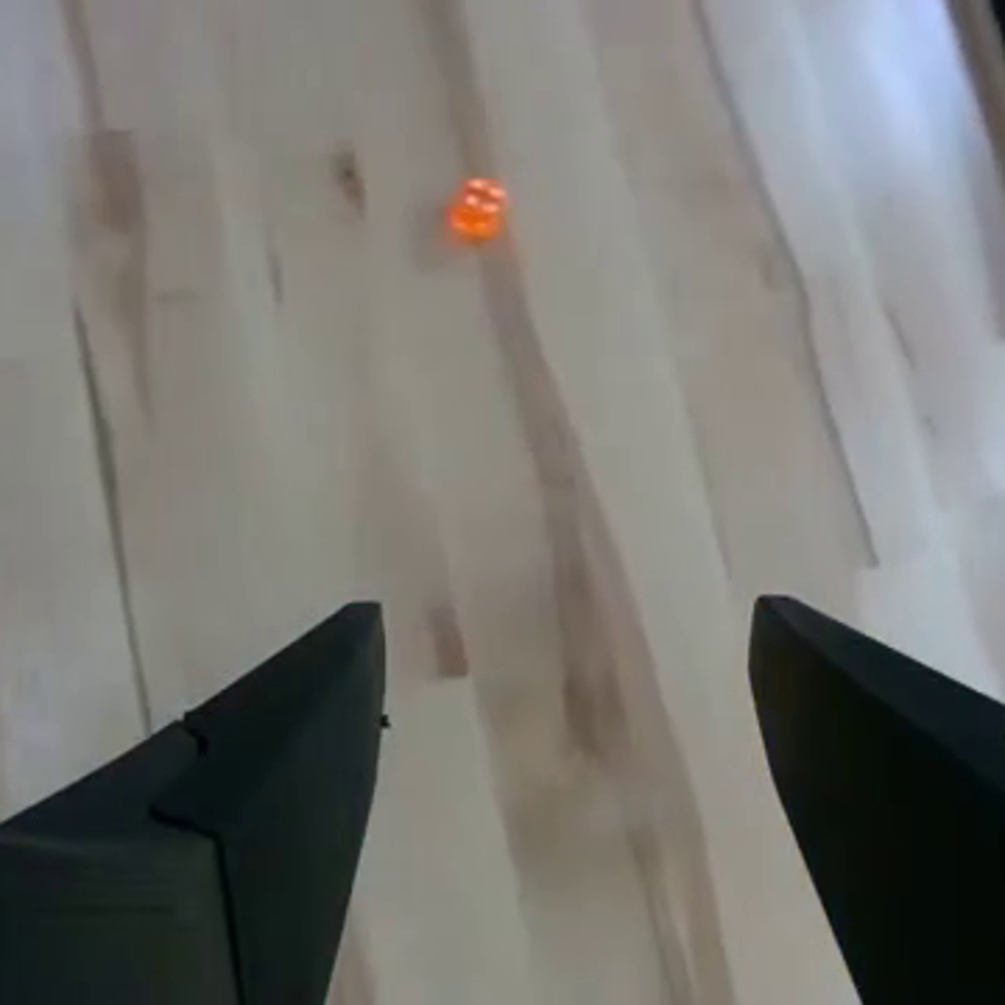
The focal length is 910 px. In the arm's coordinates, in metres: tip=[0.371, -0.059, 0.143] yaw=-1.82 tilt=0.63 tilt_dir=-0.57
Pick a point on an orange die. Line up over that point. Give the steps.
Orange die: at (481, 205)
Where the gripper would land: (419, 688)
Gap right in the picture ≈ 0.013 m
Gap up in the picture ≈ 0.145 m
Picture right, in the arm's axes = (cos(yaw), sin(yaw)) = (cos(-1.82), sin(-1.82)) = (-0.247, -0.969)
Picture up, in the arm's axes = (-sin(yaw), cos(yaw)) = (0.969, -0.247)
Move = gap right × picture right + gap up × picture up = 0.013 × (-0.247, -0.969) + 0.145 × (0.969, -0.247) = (0.137, -0.048) m
New position = tip + move = (0.371, -0.059) + (0.137, -0.048) = (0.508, -0.107) m
Length of the move = √(0.137² + (-0.048)²) = 0.145 m
Lined up before moving (within 0.02 m)? 0.145 ≥ 0.02, so no
